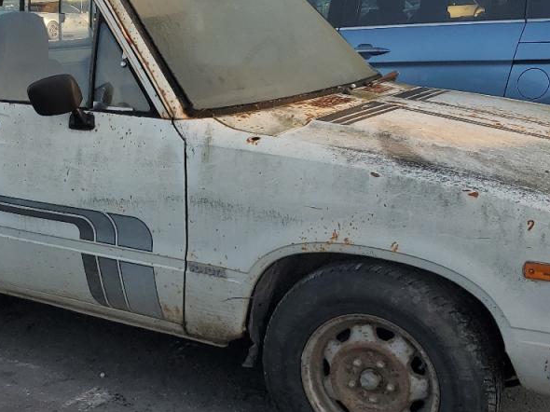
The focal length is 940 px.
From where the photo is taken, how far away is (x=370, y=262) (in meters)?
3.21

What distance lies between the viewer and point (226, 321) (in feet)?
11.5

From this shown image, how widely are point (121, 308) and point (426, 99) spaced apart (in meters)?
1.59

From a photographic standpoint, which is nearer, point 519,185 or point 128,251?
point 519,185

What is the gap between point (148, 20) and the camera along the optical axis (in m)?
3.67

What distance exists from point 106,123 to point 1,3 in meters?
0.86

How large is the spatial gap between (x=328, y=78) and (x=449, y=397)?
5.36 feet

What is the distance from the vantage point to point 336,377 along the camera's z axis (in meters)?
3.32

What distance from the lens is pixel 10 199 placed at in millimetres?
3807

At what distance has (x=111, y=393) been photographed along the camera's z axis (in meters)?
4.06

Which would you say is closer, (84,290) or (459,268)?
(459,268)

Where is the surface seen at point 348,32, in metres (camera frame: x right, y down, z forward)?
(0.48, -1.17, 6.47)

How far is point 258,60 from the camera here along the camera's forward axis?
393 centimetres

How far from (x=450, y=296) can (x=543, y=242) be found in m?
0.36

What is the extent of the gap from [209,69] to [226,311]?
951 mm

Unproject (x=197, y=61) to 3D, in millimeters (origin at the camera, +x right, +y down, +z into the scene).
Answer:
(-307, -567, 3676)

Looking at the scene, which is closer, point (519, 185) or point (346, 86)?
point (519, 185)

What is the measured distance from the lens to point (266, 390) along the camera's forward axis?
413cm

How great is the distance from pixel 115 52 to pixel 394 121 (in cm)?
111

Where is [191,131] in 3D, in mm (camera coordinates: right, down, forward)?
(-303, -268, 3391)

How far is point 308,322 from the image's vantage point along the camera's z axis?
10.7ft
